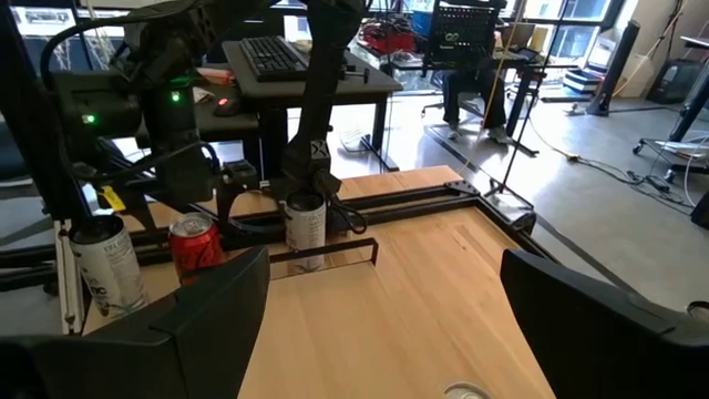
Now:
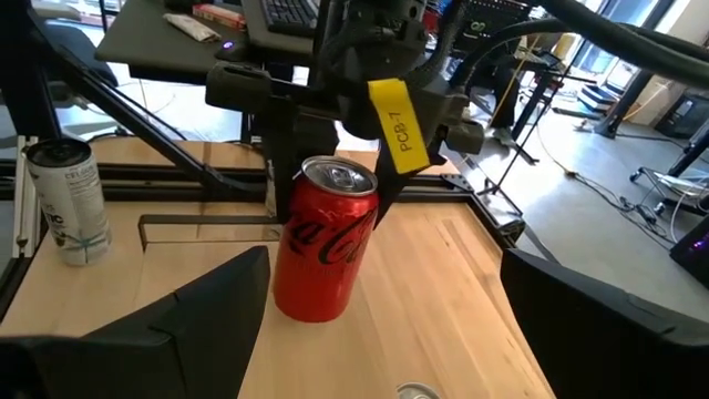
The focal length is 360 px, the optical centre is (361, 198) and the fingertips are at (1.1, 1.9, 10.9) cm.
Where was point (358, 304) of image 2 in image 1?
[391, 319]
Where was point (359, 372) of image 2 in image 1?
[404, 379]
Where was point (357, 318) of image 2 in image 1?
[393, 332]
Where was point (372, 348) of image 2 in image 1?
[412, 355]
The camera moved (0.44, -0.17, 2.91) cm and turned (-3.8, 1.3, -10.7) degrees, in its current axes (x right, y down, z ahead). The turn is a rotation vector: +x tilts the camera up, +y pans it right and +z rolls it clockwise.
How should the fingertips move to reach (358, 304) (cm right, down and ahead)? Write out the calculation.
In image 1: (391, 319)
Lens distortion: small
Corrected for the turn = (391, 319) rotated by (3.8, -1.3, 10.7) degrees = (362, 296)
Disparity in y = 296 − 304 = -8 px, too small to triangulate
Depth ≈ 33.4 cm
Right of the camera = (x − centre x) × depth / focal length = (358 − 361) × 33.4 / 360 = -0.3 cm
Down from the camera = (y − centre y) × depth / focal length = (304 − 198) × 33.4 / 360 = 9.8 cm
Offset = (right, down, depth) − fingertips = (-0.3, 9.8, 33.4) − (1.1, 1.9, 10.9) = (-1.4, 7.9, 22.5) cm
Would closing now pinch that exact spot? no
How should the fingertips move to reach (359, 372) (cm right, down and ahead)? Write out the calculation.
In image 1: (404, 379)
Lens distortion: small
Corrected for the turn = (404, 379) rotated by (3.8, -1.3, 10.7) degrees = (364, 354)
Disparity in y = 354 − 372 = -18 px
Pixels from centre = 354 − 198 = 156 px
Depth = (focal length × move down − pixels from centre × move ahead) / disparity = (360 × (-0.17) − 156 × 2.91) / (-18) = (-61.2 − 453.96) / (-18) = -515.16 / (-18) = 28.6 cm
Right of the camera ≈ -0.2 cm
Down from the camera ≈ 14.0 cm
Offset = (right, down, depth) − fingertips = (-0.2, 14.0, 28.6) − (1.1, 1.9, 10.9) = (-1.3, 12.1, 17.7) cm
Would closing now pinch that exact spot? no
